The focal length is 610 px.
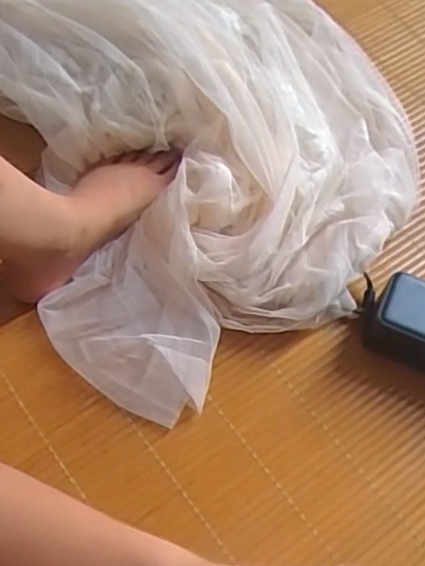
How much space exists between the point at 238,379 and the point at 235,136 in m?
0.208

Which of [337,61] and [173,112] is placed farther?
[337,61]

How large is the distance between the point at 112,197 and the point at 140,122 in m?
0.082

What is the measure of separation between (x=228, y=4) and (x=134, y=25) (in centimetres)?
12.0

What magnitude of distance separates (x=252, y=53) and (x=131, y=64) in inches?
4.70

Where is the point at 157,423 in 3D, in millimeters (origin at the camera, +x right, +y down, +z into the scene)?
(-43, 109, 463)

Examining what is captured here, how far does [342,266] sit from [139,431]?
204mm

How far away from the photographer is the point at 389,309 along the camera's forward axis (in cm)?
45.9

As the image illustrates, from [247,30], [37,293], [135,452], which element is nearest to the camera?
[135,452]

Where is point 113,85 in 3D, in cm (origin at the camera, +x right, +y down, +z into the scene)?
(-8.5, -16.9, 55.3)

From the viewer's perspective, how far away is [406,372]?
48.8 centimetres

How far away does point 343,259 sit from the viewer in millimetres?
479

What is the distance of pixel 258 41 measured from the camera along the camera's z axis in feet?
1.985

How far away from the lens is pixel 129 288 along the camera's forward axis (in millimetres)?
497

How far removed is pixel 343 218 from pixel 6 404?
31.0 centimetres

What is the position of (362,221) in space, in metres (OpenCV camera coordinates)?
(0.120, -0.048, 0.493)

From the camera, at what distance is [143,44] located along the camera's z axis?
56.1 centimetres

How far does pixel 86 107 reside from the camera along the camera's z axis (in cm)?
57.0

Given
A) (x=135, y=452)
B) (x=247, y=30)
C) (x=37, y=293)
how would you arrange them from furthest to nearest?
1. (x=247, y=30)
2. (x=37, y=293)
3. (x=135, y=452)

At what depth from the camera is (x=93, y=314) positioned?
495 millimetres

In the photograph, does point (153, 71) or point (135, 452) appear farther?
point (153, 71)

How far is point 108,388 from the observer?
47.1 cm
